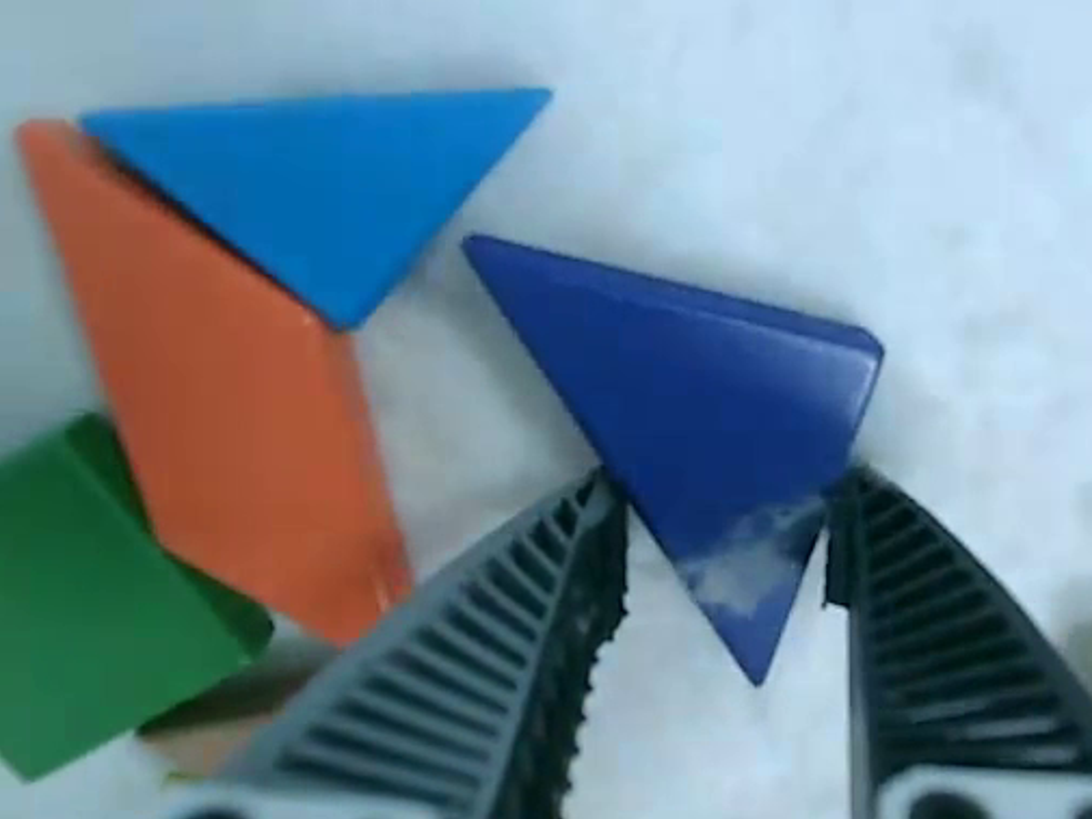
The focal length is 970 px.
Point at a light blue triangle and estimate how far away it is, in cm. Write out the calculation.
Location: (321, 178)
Opposite edges: (314, 98), (322, 319)
Apparent size = √((322 - 314)² + (319 - 98)²) = 221 px
Physical size ≈ 2.2 cm
Distance = focal length · physical size / apparent size = 970 · 2.2 / 221 = 9.7 cm
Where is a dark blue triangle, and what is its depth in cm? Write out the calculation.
Location: (688, 405)
Opposite edges: (607, 466), (826, 320)
Apparent size = √((826 - 607)² + (466 - 320)²) = 263 px
Physical size ≈ 2.9 cm
Distance = focal length · physical size / apparent size = 970 · 2.9 / 263 = 10.7 cm
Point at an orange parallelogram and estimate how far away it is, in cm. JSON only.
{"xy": [215, 383], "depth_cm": 10.4}
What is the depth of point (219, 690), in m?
0.125
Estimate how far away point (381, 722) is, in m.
0.082
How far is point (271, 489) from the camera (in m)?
0.108
